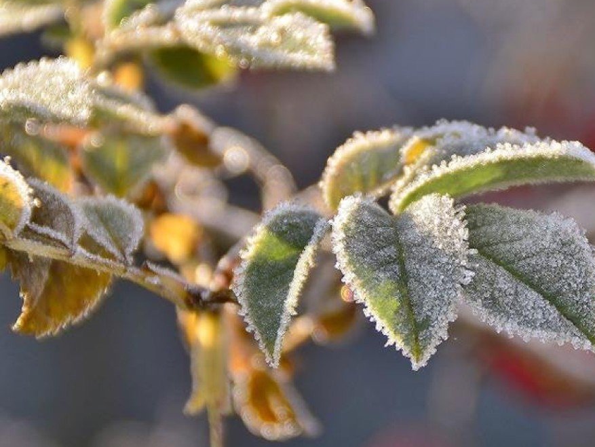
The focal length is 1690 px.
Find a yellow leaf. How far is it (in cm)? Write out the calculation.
Position in the image: (263, 390)
Endpoints: (224, 310), (290, 437)
Apparent span = sqrt((290 - 224)^2 + (437 - 310)^2) = 143 px
Real span ≈ 1.8 cm
Distance from the camera = focal length * real span / apparent span = 1690 * 1.8 / 143 = 21.3 cm
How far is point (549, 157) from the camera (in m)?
0.17
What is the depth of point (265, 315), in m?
0.17
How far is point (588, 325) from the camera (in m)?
0.16
